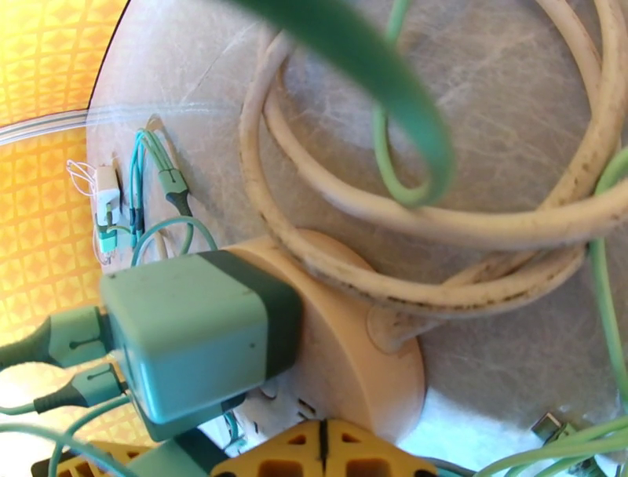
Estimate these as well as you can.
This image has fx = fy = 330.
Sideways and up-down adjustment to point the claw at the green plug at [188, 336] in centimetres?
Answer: left by 3.1 centimeters, then up by 4.0 centimeters
